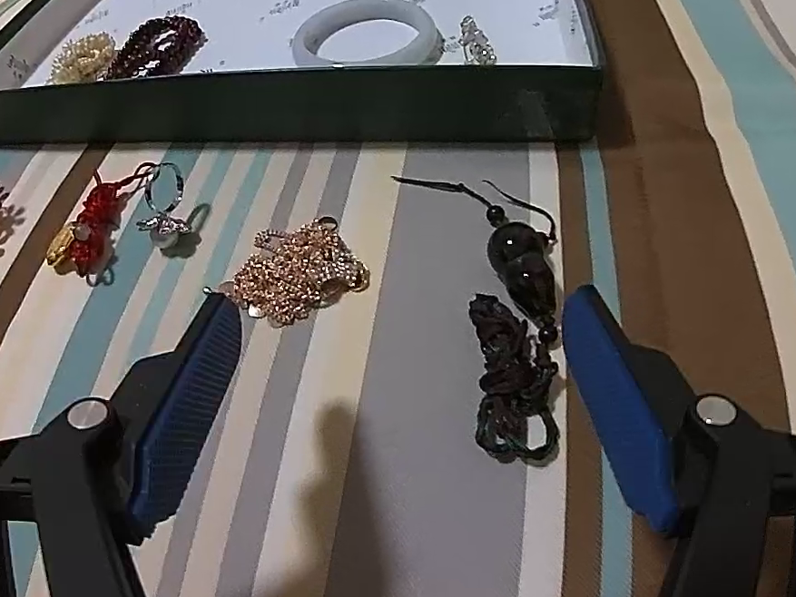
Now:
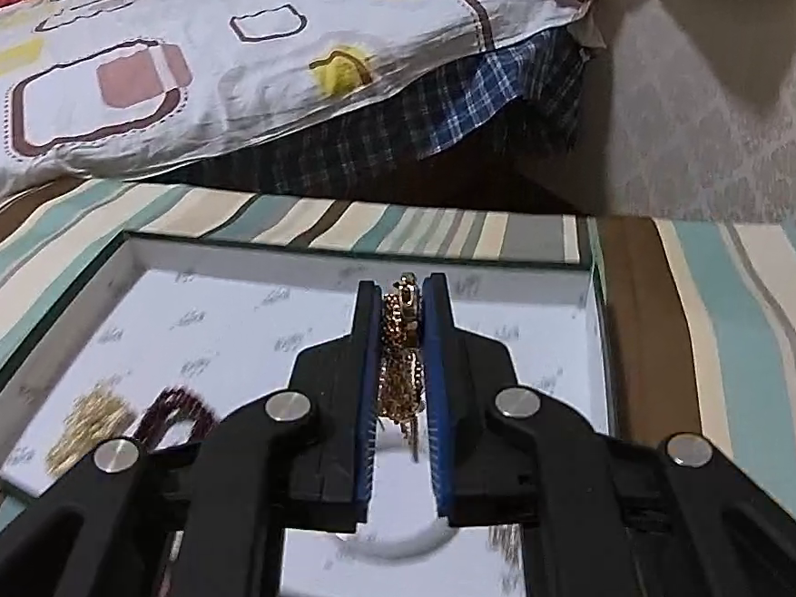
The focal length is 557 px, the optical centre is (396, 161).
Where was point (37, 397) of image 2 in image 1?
[27, 70]
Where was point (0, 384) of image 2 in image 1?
out of view
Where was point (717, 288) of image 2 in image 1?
out of view
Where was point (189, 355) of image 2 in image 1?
[172, 5]
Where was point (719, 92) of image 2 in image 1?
out of view
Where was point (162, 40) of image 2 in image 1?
out of view
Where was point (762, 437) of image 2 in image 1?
[719, 16]
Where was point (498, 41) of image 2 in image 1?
out of view
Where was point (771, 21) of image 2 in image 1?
out of view
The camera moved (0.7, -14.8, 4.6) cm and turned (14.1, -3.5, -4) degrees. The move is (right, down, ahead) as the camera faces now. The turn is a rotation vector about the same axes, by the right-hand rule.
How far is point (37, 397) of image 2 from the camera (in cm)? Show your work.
In image 1: (27, 70)
Lens distortion: too large to triangulate
Depth by eye: about 27.5 cm
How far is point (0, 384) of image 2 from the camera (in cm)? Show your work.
In image 1: out of view, so can't triangulate
Depth by eye: about 25.0 cm
